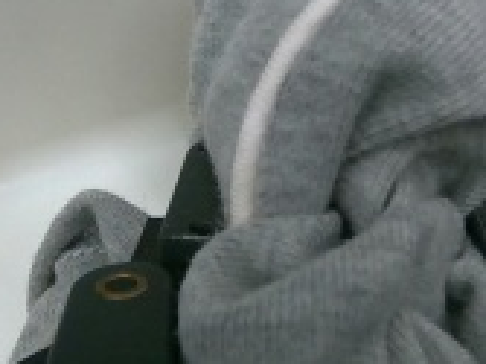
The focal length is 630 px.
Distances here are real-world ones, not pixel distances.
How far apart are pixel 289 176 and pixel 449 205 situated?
2.1 cm

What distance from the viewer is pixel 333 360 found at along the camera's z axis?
0.209ft

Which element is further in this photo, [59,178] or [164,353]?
[59,178]

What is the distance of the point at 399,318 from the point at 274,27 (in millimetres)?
38

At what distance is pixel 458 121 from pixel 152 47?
111mm

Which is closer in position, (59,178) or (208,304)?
(208,304)

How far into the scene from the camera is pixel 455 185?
0.082 metres

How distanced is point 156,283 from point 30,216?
0.318 feet

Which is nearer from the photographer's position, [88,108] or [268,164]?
[268,164]

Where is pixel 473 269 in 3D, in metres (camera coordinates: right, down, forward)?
(0.029, 0.011, 0.079)

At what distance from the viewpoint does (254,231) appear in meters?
0.075

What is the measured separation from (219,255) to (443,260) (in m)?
0.027

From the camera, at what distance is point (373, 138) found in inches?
3.03

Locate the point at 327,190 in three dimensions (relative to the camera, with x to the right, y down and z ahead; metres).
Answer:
(0.010, 0.001, 0.077)

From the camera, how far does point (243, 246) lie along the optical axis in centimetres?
7.4

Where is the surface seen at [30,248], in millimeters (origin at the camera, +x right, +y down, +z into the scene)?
(-51, 16, 157)

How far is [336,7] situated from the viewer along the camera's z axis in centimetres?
7.4

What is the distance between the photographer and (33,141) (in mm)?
165

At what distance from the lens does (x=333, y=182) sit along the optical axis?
7.7cm

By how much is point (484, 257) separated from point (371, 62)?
2.9cm

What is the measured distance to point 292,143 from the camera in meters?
0.076
